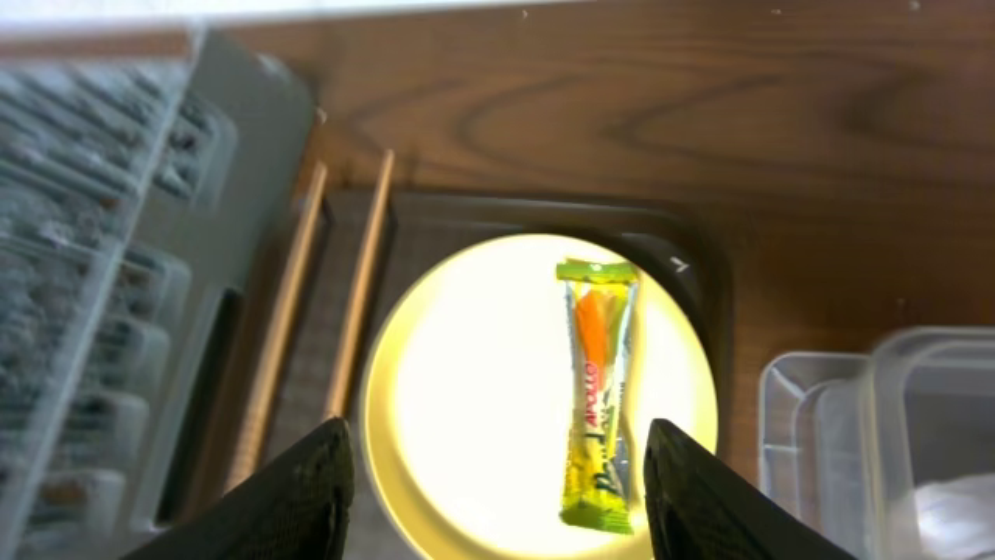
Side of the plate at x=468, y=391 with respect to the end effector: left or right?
left
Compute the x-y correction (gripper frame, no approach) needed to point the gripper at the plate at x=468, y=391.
0.6 inches left, 4.3 inches down
